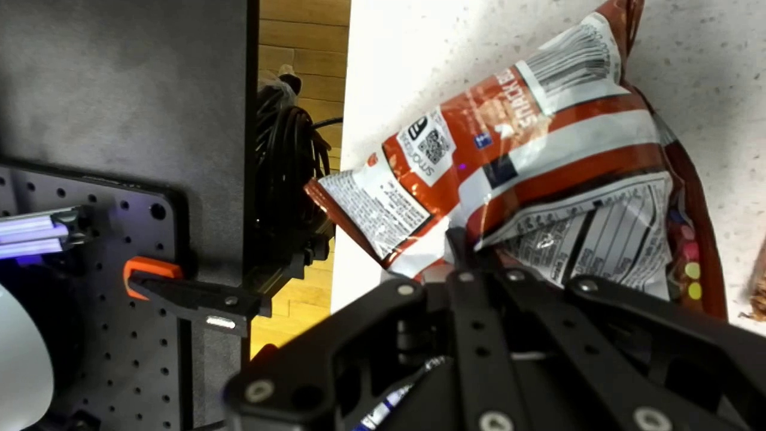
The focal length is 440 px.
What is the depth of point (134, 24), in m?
0.28
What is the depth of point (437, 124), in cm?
16.6
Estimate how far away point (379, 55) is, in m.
0.21
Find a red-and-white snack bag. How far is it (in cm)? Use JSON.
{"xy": [543, 162], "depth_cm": 15.1}
